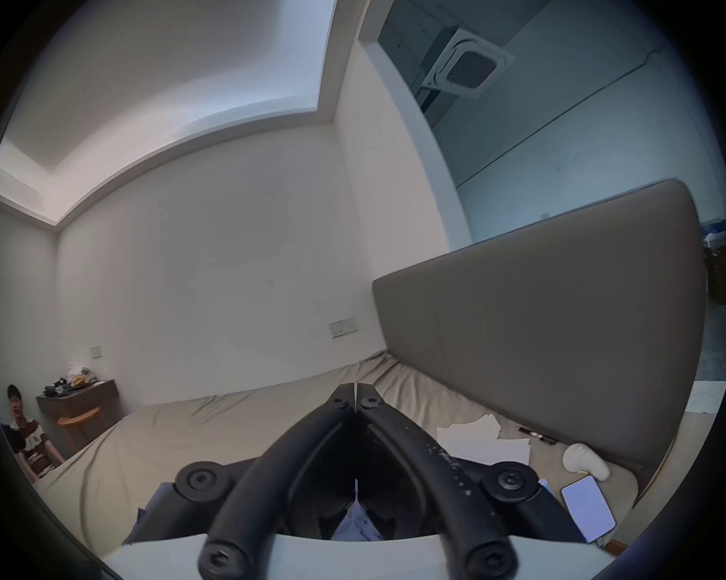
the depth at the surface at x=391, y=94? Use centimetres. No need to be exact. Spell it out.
seventy-one centimetres

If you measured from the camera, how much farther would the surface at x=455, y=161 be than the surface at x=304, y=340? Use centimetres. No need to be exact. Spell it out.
three hundred ninety-six centimetres

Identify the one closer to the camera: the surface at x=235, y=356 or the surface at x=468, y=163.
the surface at x=235, y=356

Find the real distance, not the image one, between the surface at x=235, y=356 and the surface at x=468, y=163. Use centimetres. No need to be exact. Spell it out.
six hundred forty-two centimetres

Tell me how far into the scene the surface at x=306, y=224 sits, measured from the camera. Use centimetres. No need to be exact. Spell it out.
one hundred forty-two centimetres

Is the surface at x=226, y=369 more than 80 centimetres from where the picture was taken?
yes

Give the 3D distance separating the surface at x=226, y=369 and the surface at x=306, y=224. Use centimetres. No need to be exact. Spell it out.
one hundred ten centimetres

